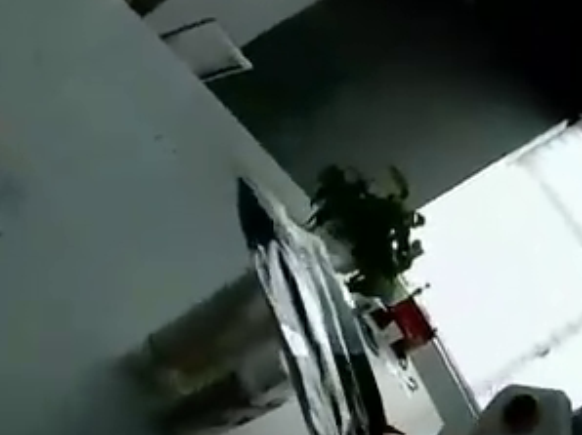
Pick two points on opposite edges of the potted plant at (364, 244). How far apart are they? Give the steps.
Real span ~ 31.9 cm
Edges: (363, 294), (367, 179)
Span in pixels = sqrt((367 - 363)**2 + (294 - 179)**2) = 115 px
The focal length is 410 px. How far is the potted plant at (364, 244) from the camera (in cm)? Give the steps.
Depth = focal length * real span / span in pixels = 410 * 31.9 / 115 = 113.7 cm
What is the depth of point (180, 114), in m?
0.76
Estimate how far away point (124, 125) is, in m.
0.50
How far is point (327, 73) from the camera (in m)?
3.15
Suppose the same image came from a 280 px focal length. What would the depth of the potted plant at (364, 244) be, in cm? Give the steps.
Depth = focal length * real span / span in pixels = 280 * 31.9 / 115 = 77.7 cm
